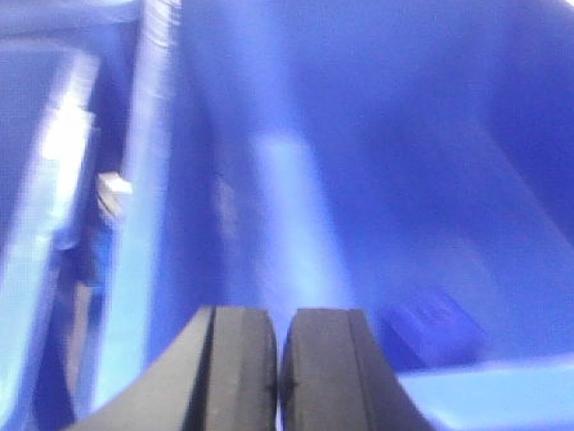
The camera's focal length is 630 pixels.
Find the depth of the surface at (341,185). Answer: approx. 59.5 cm
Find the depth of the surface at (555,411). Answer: approx. 22.2 cm
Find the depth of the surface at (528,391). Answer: approx. 22.8 cm
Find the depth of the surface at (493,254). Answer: approx. 51.8 cm
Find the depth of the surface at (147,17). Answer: approx. 50.3 cm
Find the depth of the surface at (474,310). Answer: approx. 47.0 cm
